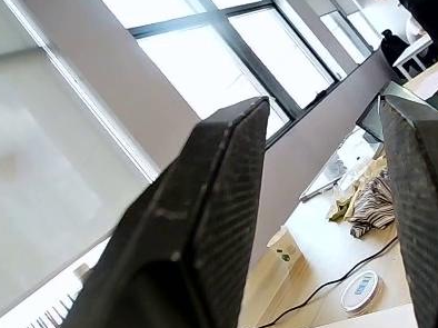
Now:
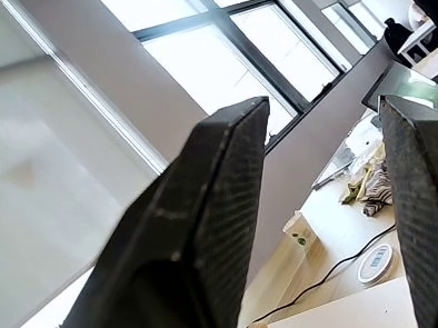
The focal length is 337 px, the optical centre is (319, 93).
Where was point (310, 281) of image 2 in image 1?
[292, 302]
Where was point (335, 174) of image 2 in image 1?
[323, 187]
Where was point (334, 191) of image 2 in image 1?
[321, 206]
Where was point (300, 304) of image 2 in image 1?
[280, 326]
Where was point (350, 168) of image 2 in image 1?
[340, 183]
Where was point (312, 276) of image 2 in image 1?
[295, 297]
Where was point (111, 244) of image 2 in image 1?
on the gripper
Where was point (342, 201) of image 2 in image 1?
[330, 218]
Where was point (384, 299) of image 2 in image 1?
out of view
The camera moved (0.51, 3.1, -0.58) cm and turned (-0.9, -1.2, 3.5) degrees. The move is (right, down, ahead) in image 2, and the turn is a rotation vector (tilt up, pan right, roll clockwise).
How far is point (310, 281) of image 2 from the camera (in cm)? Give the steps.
Same point in image 1: (292, 302)
Lens distortion: small
Without the rotation = (292, 302) rotated by (0.9, 1.2, -3.5) degrees = (312, 296)
Shift in y = 296 - 281 = 15 px
Pixels from centre = 296 - 93 = 203 px
Depth = (focal length · move down - pixels from centre · move ahead) / shift = (337 · 3.1 - 203 · (-0.58)) / 15 = (1044.7 - (-117.74)) / 15 = 1162.44 / 15 = 77.5 cm
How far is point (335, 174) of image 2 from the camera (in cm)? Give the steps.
Same point in image 1: (323, 187)
Lens distortion: small
Without the rotation = (323, 187) rotated by (0.9, 1.2, -3.5) degrees = (336, 181)
Shift in y = 181 - 174 = 7 px, too small to triangulate
Estimated depth ≈ 138.1 cm
